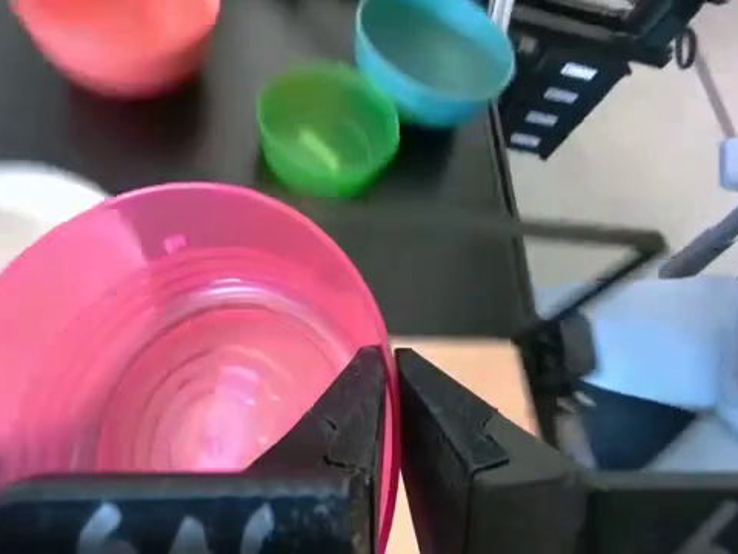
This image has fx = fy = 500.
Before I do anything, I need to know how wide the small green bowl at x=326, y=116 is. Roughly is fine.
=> Close to 12 cm.
